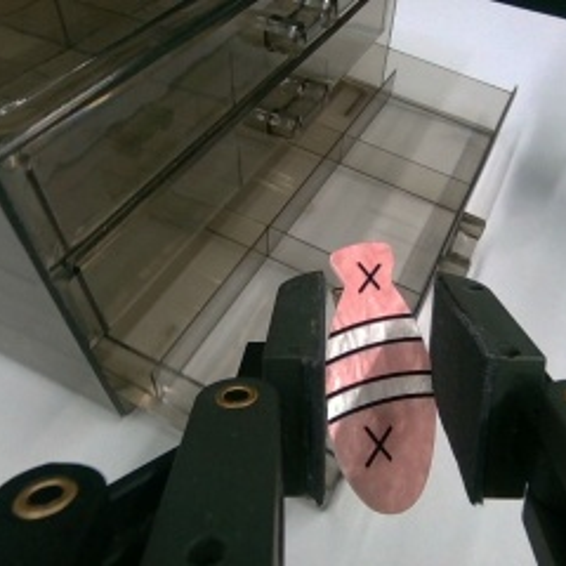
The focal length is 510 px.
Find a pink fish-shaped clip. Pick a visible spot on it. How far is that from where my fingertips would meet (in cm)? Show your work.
Where the fingertips would meet: at (378, 317), depth ≈ 11.4 cm
Pink fish-shaped clip: at (378, 376), depth ≈ 10.1 cm
Forward = object depth - fingertip depth = 10.1 - 11.4 = -1.3 cm
Right of the fingertips ≈ -0.1 cm
Down from the fingertips ≈ 1.1 cm
Total distance = √(forward² + right² + down²) = √((-1.3)² + (-0.1)² + 1.1²) = 1.7 cm
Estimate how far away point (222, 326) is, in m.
0.192
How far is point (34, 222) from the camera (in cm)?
10.3
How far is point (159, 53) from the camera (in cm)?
11.9
